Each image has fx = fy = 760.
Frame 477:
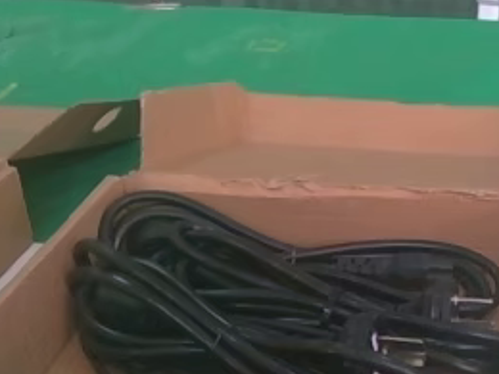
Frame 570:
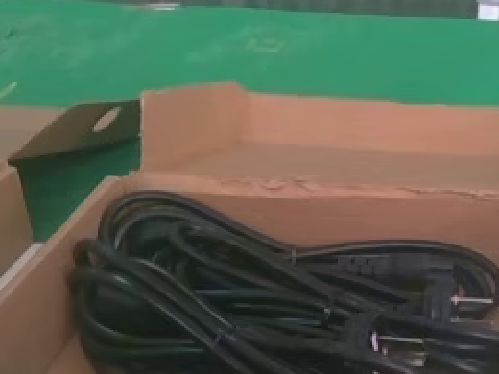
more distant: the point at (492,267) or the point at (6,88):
the point at (6,88)
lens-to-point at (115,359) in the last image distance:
35.4 centimetres
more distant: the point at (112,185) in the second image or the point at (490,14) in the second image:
the point at (490,14) in the second image
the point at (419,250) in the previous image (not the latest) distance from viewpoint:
38.6 centimetres
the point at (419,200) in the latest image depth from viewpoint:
39.7 centimetres
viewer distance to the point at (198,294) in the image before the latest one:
36.1 centimetres
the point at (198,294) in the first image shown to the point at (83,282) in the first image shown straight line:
5.4 centimetres
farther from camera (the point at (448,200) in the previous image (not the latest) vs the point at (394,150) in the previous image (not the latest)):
the point at (394,150) in the previous image (not the latest)
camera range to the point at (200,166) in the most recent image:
52.2 centimetres
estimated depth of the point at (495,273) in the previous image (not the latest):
37.4 centimetres
